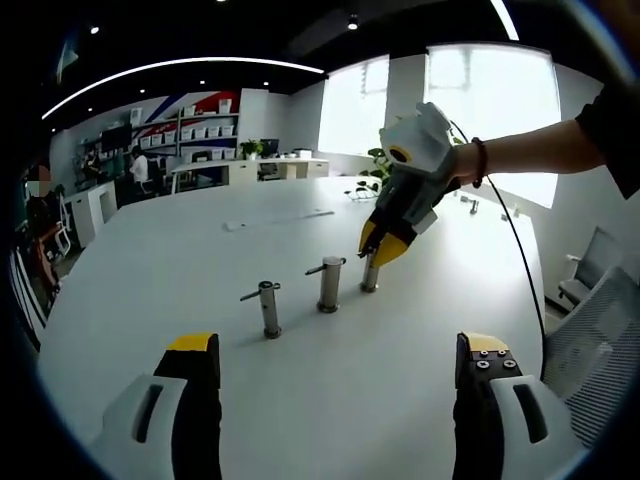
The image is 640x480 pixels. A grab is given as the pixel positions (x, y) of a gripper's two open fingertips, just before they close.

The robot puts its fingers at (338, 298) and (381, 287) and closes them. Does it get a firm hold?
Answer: No

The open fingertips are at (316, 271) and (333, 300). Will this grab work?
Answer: Yes

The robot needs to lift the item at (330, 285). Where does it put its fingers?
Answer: [[313, 277], [339, 295]]

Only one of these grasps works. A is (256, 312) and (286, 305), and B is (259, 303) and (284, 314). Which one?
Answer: B

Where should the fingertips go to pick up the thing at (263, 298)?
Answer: [[238, 307], [294, 313]]

